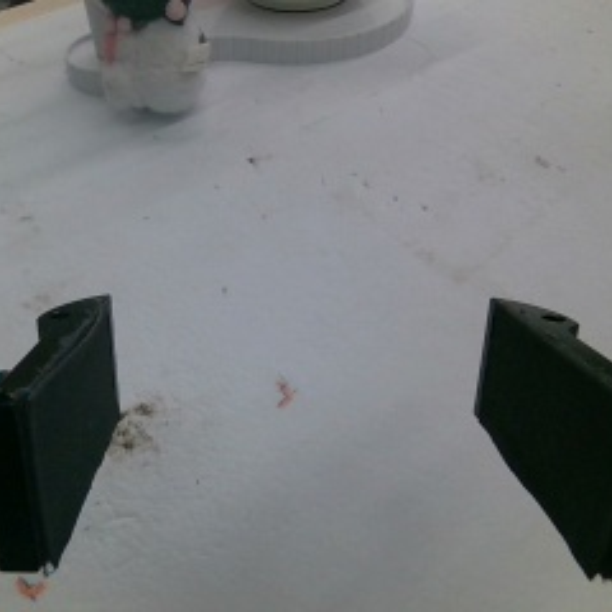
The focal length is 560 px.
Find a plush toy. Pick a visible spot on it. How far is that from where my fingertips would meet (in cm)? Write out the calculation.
Where the fingertips would meet: pixel (292, 342), depth ~ 11.4 cm
Plush toy: pixel (151, 44), depth ~ 27.8 cm
Ahead = object depth - fingertip depth = 27.8 - 11.4 = 16.4 cm
Right of the fingertips ~ -5.7 cm
Down from the fingertips ~ -14.0 cm
Straight-line distance = sqrt(ahead**2 + right**2 + down**2) = sqrt(16.4**2 + (-5.7)**2 + (-14.0)**2) = 22.3 cm
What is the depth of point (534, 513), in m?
0.166
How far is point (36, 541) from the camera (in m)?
0.073
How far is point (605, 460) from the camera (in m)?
0.074
